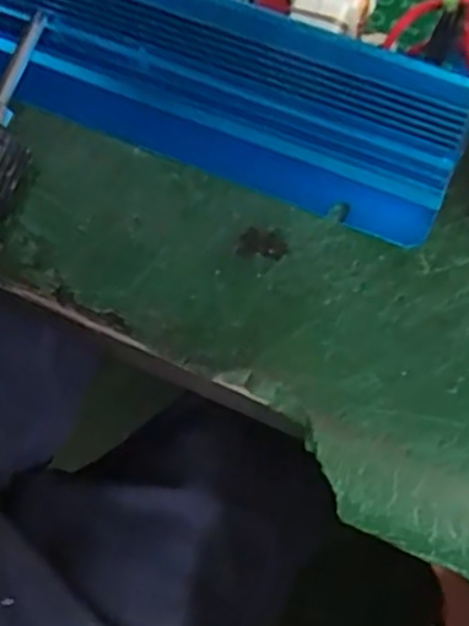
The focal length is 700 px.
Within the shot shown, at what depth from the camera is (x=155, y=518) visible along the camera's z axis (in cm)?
35.7

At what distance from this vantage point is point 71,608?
12.06 inches

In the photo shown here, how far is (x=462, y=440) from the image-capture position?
0.644 ft

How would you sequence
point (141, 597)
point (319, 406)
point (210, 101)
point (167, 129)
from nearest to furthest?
point (319, 406) < point (210, 101) < point (167, 129) < point (141, 597)

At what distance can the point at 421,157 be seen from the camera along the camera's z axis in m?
0.209

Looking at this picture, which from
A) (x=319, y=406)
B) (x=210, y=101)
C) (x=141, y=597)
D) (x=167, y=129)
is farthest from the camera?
(x=141, y=597)

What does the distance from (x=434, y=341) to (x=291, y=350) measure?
0.043 m

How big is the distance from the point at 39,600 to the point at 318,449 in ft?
0.580

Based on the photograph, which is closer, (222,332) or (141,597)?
(222,332)

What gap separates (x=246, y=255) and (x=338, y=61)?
6.5 centimetres

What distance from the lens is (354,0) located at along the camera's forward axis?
202 mm

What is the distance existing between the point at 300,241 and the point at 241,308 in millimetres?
30

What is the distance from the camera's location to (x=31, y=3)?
0.755ft

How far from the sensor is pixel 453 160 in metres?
0.204

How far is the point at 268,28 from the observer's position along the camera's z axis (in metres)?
0.193

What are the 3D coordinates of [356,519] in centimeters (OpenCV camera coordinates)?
(3.6, 6.1, 19.8)

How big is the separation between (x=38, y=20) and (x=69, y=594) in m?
0.232

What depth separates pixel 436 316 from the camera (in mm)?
213

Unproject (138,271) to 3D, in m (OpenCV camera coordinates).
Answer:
(-0.030, -0.012, 0.230)

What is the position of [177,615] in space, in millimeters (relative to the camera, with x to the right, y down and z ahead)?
(-28, 149, 330)

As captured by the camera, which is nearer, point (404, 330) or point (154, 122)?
point (404, 330)

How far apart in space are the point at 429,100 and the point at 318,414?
9.0 cm
